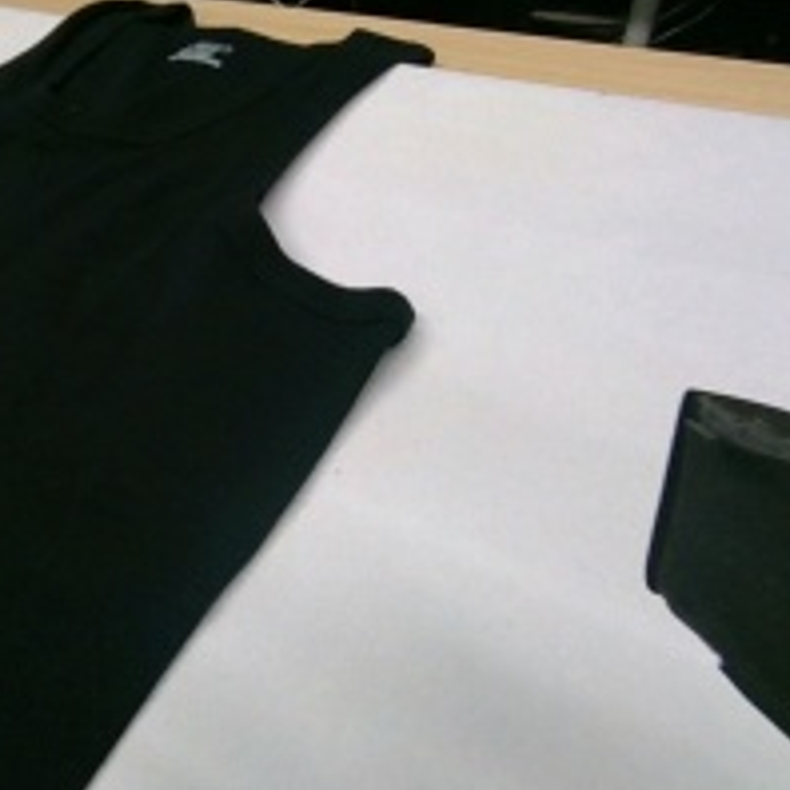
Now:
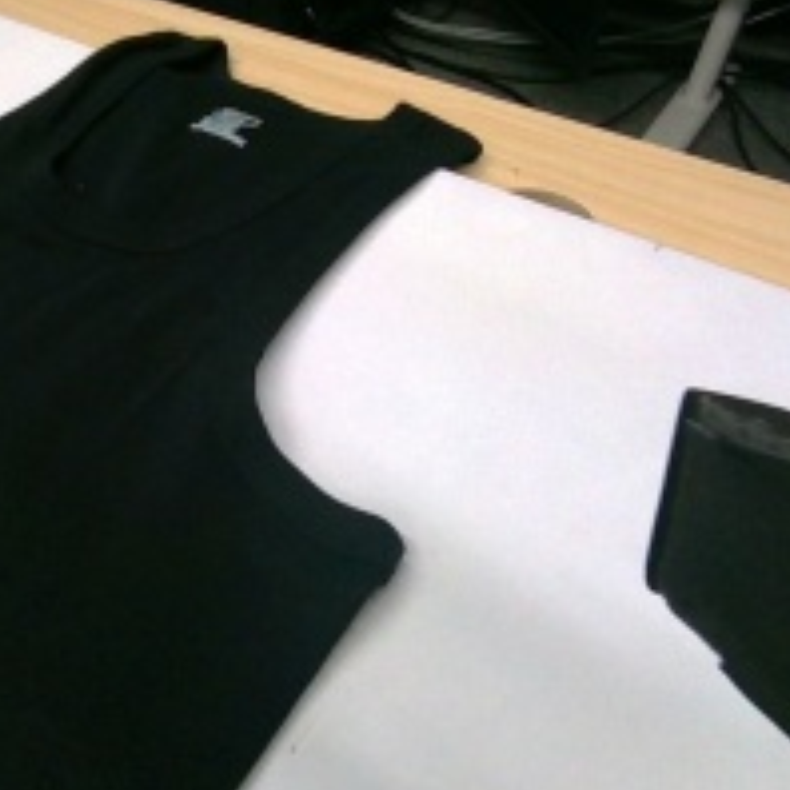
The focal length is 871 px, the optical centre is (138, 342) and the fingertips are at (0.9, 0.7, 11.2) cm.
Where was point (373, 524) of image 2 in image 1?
[383, 296]
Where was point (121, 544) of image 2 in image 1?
[154, 343]
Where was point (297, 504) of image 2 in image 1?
[312, 295]
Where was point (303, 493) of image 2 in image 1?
[316, 287]
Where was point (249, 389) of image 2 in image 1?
[256, 220]
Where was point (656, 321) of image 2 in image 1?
[607, 141]
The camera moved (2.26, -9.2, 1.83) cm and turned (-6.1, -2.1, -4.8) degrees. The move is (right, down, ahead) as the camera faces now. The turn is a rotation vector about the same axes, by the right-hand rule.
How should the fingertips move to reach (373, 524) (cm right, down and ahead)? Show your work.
Same point in image 1: (383, 296)
Lens distortion: small
Without the rotation = (383, 296) rotated by (6.1, 2.1, 4.8) degrees = (428, 224)
Shift in y = 224 - 524 = -300 px
Pixels from centre = 224 - 342 = -118 px
Depth = (focal length * move down - pixels from centre * move ahead) / shift = (871 * (-9.2) - (-118) * 1.83) / (-300) = (-8013.2 - (-215.94)) / (-300) = -7797.26 / (-300) = 26.0 cm
Right of the camera = (x - centre x) * depth / focal length = (373 - 138) * 26.0 / 871 = 7.0 cm
Down from the camera = (y - centre y) * depth / focal length = (524 - 342) * 26.0 / 871 = 5.4 cm
From the fingertips = (right, down, depth) - fingertips = (7.0, 5.4, 26.0) - (0.9, 0.7, 11.2) = (6.1, 4.7, 14.8) cm
If I closed now, would that point be between the fingertips? no
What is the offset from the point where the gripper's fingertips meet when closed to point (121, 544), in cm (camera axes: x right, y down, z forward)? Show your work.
Same point in image 1: (154, 343)
Lens distortion: small
Without the rotation = (154, 343) rotated by (6.1, 2.1, 4.8) degrees = (190, 253)
Shift in y = 253 - 544 = -291 px
Pixels from centre = 253 - 342 = -89 px
Depth = (focal length * move down - pixels from centre * move ahead) / shift = (871 * (-9.2) - (-89) * 1.83) / (-291) = (-8013.2 - (-162.87)) / (-291) = -7850.33 / (-291) = 27.0 cm
Right of the camera = (x - centre x) * depth / focal length = (121 - 138) * 27.0 / 871 = -0.5 cm
Down from the camera = (y - centre y) * depth / focal length = (544 - 342) * 27.0 / 871 = 6.3 cm
From the fingertips = (right, down, depth) - fingertips = (-0.5, 6.3, 27.0) - (0.9, 0.7, 11.2) = (-1.4, 5.6, 15.8) cm
If I closed now, would that point be between the fingertips? no
